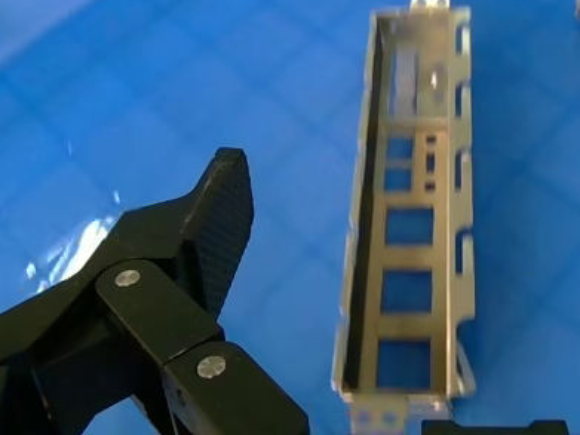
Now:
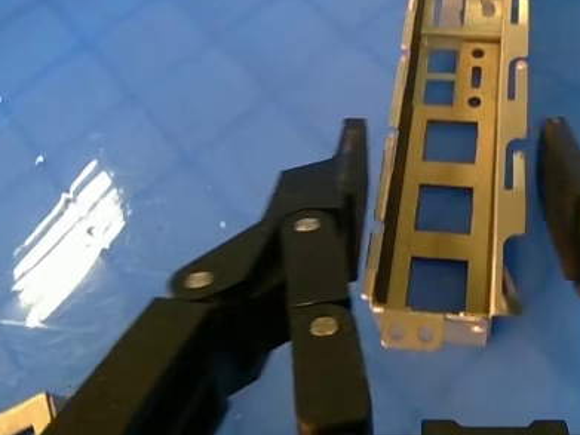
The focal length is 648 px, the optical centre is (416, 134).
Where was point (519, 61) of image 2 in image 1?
[464, 153]
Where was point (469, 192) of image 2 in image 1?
[428, 274]
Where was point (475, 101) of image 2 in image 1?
[430, 187]
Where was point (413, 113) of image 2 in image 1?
[374, 201]
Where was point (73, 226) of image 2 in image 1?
hidden
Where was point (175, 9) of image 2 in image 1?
[151, 112]
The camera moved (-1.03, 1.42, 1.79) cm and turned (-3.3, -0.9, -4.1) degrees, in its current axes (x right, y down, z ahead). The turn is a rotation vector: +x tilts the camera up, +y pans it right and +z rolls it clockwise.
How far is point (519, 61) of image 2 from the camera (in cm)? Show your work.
Match in image 1: (464, 153)
Lens distortion: small
Without the rotation = (464, 153) rotated by (3.3, 0.9, 4.1) degrees = (474, 119)
Parallax in y = 119 − 61 = 58 px
Pixels from centre = 119 − 134 = -15 px
Depth = (focal length × move down − pixels from centre × move ahead) / parallax = (648 × 1.42 − (-15) × 1.79) / 58 = (920.16 − (-26.85)) / 58 = 947.01 / 58 = 16.3 cm
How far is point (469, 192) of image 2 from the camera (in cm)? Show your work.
Match in image 1: (428, 274)
Lens distortion: small
Without the rotation = (428, 274) rotated by (3.3, 0.9, 4.1) degrees = (429, 236)
Parallax in y = 236 − 192 = 44 px
Pixels from centre = 236 − 134 = 102 px
Depth = (focal length × move down − pixels from centre × move ahead) / parallax = (648 × 1.42 − 102 × 1.79) / 44 = (920.16 − 182.58) / 44 = 737.58 / 44 = 16.8 cm
